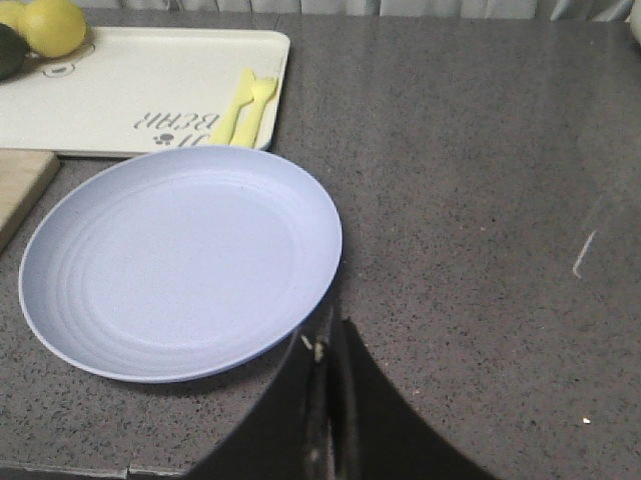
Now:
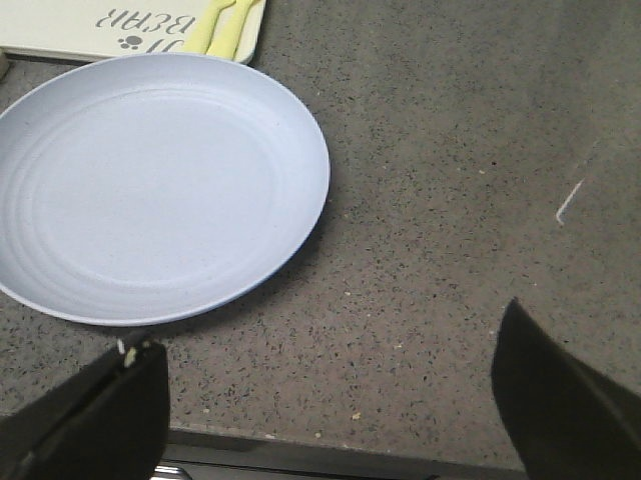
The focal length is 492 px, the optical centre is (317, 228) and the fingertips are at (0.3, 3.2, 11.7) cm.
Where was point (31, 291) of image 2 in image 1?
[82, 356]
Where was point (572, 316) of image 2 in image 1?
[580, 356]
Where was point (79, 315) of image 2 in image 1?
[126, 374]
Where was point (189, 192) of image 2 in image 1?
[218, 262]
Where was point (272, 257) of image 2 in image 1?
[294, 315]
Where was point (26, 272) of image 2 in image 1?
[77, 341]
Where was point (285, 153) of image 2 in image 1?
[302, 223]
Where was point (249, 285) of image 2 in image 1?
[274, 340]
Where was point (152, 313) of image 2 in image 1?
[189, 370]
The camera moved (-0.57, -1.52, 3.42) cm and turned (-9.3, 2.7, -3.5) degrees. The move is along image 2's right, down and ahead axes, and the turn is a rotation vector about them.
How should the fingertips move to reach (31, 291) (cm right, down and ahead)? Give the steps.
In image 1: (82, 356)
Lens distortion: small
With the camera's turn undone = (82, 356) rotated by (9.3, -2.7, 3.5) degrees = (54, 260)
Disparity in y = 260 - 291 = -31 px
Pixels from centre = 260 - 228 = 32 px
Depth = (focal length × move down - pixels from centre × move ahead) / disparity = (492 × (-1.52) - 32 × 3.42) / (-31) = (-747.84 - 109.44) / (-31) = -857.28 / (-31) = 27.7 cm
Right of the camera ≈ -15.9 cm
Down from the camera ≈ 3.5 cm
From the fingertips = (right, down, depth) - fingertips = (-15.9, 3.5, 27.7) - (0.3, 3.2, 11.7) = (-16.2, 0.3, 16.0) cm
Between the fingers? no
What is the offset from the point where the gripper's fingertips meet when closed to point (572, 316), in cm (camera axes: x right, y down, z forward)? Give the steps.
In image 1: (580, 356)
Lens distortion: small
With the camera's turn undone = (580, 356) rotated by (9.3, -2.7, 3.5) degrees = (538, 286)
Disparity in x = 538 - 572 = -34 px
Pixels from centre = 538 - 317 = 221 px
Depth = (focal length × move right - pixels from centre × move ahead) / disparity = (492 × (-0.57) - 221 × 3.42) / (-34) = (-280.44 - 755.82) / (-34) = -1036.26 / (-34) = 30.5 cm
Right of the camera ≈ 15.6 cm
Down from the camera ≈ 5.4 cm
From the fingertips = (right, down, depth) - fingertips = (15.6, 5.4, 30.5) - (0.3, 3.2, 11.7) = (15.3, 2.2, 18.8) cm
Between the fingers? no
